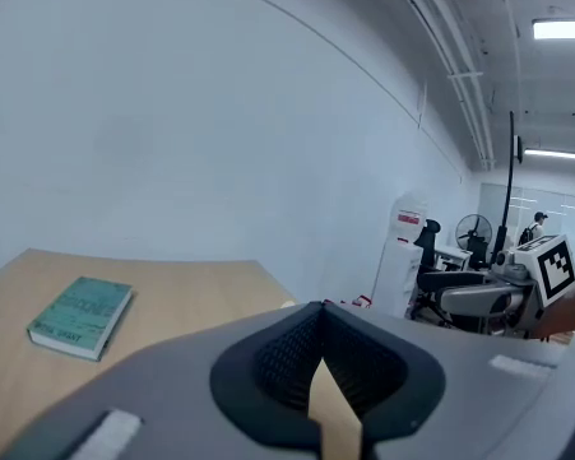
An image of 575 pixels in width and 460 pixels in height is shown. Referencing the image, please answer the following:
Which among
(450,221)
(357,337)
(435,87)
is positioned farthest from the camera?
(450,221)

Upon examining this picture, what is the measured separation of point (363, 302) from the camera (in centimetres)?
112.8

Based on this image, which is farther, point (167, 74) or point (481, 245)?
point (481, 245)

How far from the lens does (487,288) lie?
13.0 centimetres

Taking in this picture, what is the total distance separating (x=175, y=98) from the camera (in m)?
0.627

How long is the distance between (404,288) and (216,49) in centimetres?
207.0

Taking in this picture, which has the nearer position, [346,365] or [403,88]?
[346,365]

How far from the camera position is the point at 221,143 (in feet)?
2.521

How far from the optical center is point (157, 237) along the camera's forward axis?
0.731 m

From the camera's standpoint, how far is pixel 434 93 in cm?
163.8

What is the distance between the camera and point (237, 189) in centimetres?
85.5

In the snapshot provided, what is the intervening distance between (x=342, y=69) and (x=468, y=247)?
4130mm

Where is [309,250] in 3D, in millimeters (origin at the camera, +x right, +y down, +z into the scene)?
(129, 124, 1157)

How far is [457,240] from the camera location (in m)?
2.992

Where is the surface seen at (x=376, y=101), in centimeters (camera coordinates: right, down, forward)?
(64.9, -97.6, 116.8)

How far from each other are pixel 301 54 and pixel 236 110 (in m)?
0.518

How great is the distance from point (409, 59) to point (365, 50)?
2.713 feet
